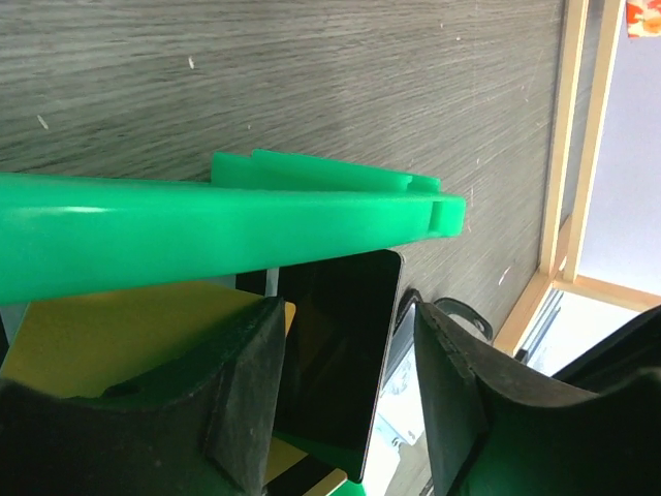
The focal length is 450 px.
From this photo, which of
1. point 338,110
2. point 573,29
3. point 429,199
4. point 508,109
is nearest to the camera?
point 429,199

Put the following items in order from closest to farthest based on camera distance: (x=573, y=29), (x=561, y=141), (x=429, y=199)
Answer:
(x=429, y=199)
(x=573, y=29)
(x=561, y=141)

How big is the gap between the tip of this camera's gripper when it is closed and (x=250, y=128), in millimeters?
67

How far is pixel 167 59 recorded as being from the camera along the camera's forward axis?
0.409 feet

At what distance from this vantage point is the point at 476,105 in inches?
11.24

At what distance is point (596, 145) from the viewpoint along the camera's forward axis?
41.2cm

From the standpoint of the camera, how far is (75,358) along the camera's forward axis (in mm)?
100

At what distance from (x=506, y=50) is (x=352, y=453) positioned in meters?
0.283

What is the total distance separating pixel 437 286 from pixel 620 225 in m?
0.491

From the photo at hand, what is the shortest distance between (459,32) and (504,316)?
0.321 m

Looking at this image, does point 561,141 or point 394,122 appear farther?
point 561,141

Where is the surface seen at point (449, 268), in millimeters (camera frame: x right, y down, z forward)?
(86, 15, 318)

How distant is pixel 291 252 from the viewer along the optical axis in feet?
0.248

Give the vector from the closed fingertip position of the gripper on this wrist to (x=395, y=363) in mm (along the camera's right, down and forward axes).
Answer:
(32, 47, 105)

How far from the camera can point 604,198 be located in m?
0.637

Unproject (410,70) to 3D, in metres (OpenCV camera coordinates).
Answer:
(0.039, -0.087, 0.217)

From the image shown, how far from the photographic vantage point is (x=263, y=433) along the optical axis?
0.115m

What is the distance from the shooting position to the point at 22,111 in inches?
4.04

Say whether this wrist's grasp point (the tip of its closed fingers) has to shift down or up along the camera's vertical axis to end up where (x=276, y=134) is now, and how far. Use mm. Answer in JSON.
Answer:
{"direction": "up", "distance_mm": 59}

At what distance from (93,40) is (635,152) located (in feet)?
2.230

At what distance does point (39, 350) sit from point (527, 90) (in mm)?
371

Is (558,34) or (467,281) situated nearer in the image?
(467,281)

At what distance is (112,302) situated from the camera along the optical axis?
0.338ft

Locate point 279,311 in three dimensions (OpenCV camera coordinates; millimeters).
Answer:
(-15, 19, 135)

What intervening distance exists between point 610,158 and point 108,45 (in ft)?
2.221

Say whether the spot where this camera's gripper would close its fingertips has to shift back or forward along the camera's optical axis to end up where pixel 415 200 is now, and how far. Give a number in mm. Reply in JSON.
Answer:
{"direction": "back", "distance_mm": 57}

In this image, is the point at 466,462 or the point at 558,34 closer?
the point at 466,462
